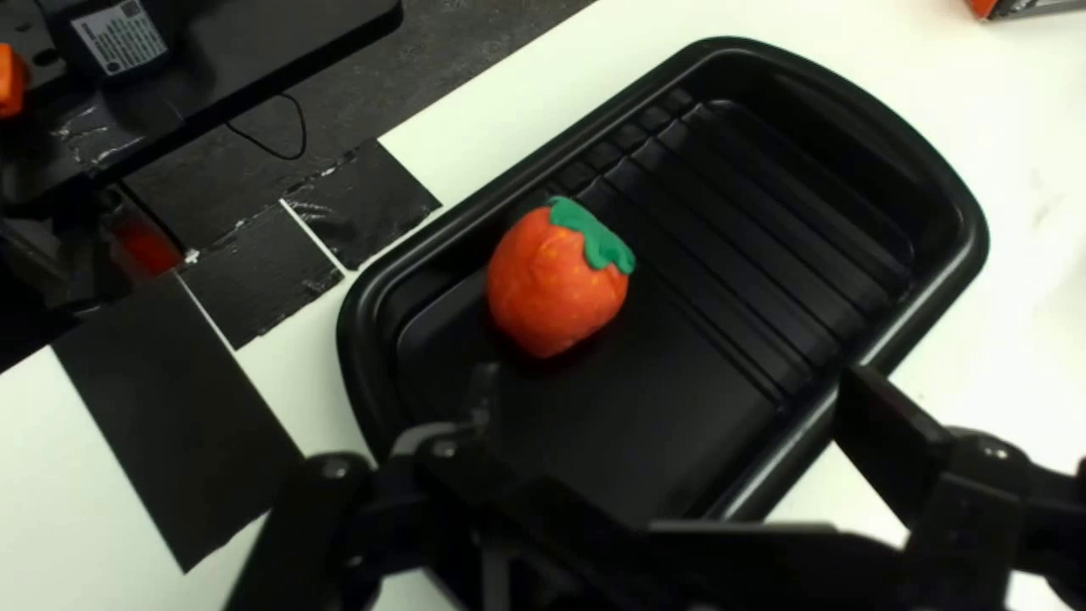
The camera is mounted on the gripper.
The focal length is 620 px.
Q: Is the plush strawberry at [556, 284] more than 6.7 cm wide, edge to edge?
A: no
Q: From this vantage point, how far off is the plush strawberry at [556, 284] in centimeters? Roughly is fine.
A: About 21 cm from the camera.
Q: What's the camera's distance to the black ridged tray at [747, 245] in centimeters? Roughly is fine.
A: The depth is 27 cm.
Q: Along the viewing direction, how far away is the green leaf cap at [596, 237] in centimeters? Roughly is fine.
A: Depth: 21 cm.
Q: Estimate, in the real 3D scene, the distance from the black ridged tray at [747, 245] to the green leaf cap at [596, 237]. Answer in centimeters. Roughly is fine.
A: About 9 cm.
